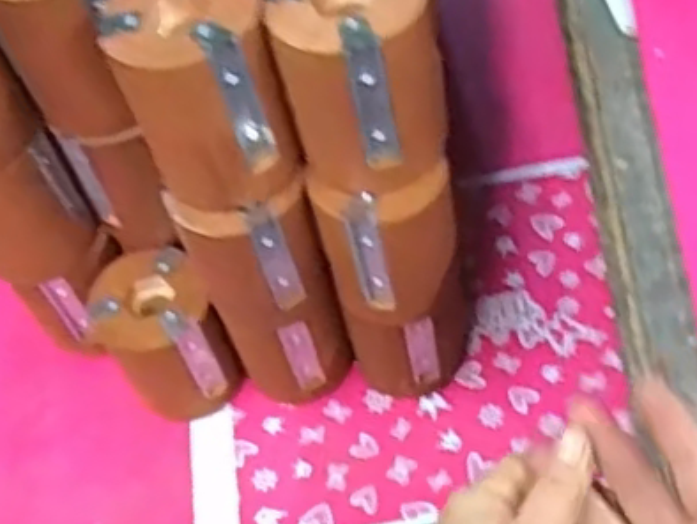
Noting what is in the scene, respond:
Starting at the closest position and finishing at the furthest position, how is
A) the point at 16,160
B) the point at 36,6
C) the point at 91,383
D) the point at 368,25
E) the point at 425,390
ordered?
the point at 368,25, the point at 36,6, the point at 16,160, the point at 425,390, the point at 91,383

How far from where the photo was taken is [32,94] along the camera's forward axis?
1.969 ft

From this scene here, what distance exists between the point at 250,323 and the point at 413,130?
18.5 centimetres

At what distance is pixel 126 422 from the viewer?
0.728 metres

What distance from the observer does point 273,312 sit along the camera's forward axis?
0.622m

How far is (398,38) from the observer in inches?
19.47

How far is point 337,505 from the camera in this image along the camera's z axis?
66.6cm

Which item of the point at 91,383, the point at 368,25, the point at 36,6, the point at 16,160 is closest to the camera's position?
the point at 368,25

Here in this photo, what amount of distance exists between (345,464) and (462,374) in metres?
0.105

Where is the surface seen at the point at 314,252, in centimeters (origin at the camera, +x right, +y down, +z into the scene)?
(-2.0, -0.5, 60.1)

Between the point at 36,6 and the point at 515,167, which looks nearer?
the point at 36,6

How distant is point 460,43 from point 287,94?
43.1cm

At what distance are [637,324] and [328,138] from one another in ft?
0.637

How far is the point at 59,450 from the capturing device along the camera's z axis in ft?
2.397

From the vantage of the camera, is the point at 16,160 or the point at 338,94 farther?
the point at 16,160

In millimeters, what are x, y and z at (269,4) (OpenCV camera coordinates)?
(-37, -124, 510)

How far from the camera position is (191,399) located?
0.707 meters

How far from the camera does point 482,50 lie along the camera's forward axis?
0.916 metres

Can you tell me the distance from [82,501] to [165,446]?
6.6cm

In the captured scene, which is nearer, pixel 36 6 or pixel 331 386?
pixel 36 6

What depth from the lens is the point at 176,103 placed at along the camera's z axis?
0.519 m

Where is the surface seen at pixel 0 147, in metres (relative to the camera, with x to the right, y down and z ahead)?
(-0.198, -0.064, 0.609)

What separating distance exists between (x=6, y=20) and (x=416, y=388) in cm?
33.1
